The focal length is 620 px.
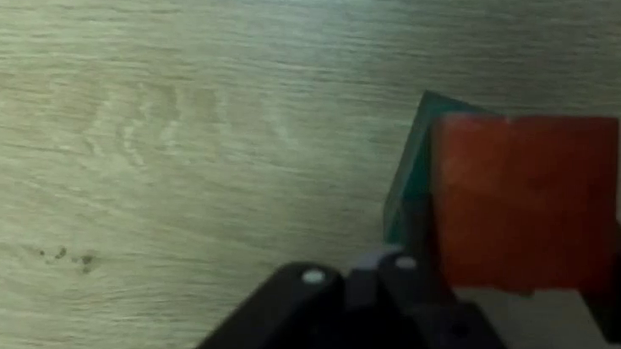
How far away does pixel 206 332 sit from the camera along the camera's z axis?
259 millimetres

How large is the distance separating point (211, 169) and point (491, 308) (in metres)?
0.126

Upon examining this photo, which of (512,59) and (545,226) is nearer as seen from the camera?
(545,226)

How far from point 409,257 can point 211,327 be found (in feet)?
0.496

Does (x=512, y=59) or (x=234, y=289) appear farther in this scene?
(x=234, y=289)

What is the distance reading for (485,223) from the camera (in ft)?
0.452

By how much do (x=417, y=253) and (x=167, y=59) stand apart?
14.7 centimetres

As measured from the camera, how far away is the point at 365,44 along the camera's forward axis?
231mm

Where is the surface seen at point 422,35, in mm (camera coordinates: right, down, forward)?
(42, -52, 228)

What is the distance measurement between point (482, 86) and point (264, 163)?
8.8 centimetres

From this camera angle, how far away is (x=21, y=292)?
264mm

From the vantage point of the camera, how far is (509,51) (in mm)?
226

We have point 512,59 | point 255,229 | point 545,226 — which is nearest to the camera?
point 545,226

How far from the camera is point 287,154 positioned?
0.241m

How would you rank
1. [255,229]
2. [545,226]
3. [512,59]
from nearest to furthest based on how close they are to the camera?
[545,226] < [512,59] < [255,229]

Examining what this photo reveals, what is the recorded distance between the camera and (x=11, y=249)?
261 millimetres

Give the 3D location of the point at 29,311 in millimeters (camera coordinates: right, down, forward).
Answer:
(-113, 56, 265)

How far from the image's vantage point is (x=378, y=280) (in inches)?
4.82

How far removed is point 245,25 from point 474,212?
131 mm

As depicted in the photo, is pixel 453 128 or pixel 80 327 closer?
pixel 453 128

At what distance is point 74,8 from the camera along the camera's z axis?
0.789 feet

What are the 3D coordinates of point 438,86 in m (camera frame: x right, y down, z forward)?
(0.049, -0.033, 0.231)

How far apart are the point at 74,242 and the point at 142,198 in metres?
0.033
